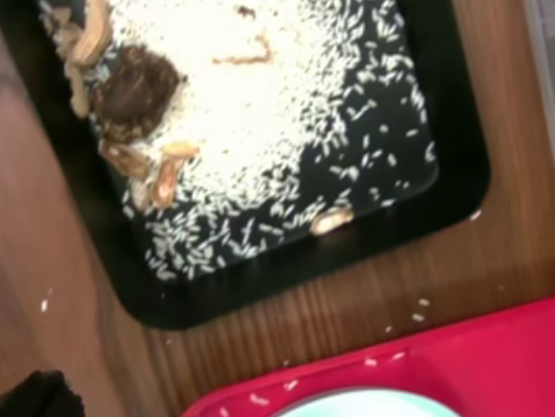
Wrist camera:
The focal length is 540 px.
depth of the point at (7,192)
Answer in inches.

Approximately 10.7 inches.

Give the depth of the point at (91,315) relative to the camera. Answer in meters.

Approximately 0.288 meters.

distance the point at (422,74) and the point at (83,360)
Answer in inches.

Approximately 9.3 inches.

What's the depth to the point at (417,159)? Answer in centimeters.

Approximately 29.4 centimeters.

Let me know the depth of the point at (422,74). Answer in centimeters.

Approximately 28.3 centimeters.

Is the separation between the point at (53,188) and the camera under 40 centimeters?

Yes.

